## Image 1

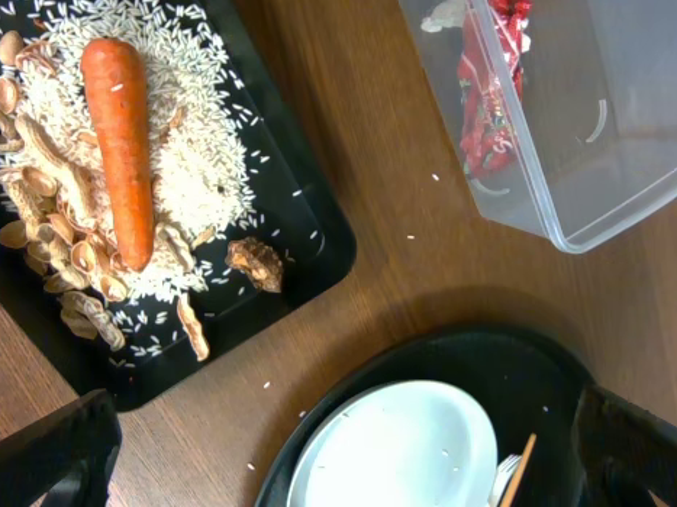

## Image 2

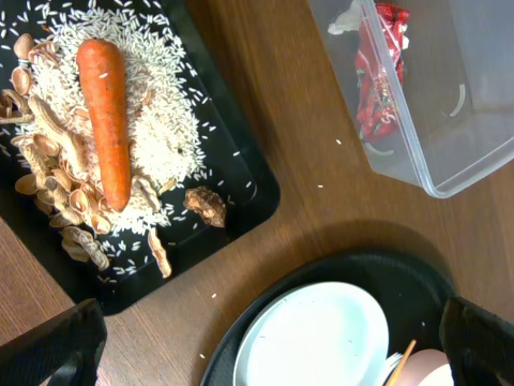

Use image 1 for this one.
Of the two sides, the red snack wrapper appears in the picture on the right.
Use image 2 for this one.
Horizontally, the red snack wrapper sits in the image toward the right.
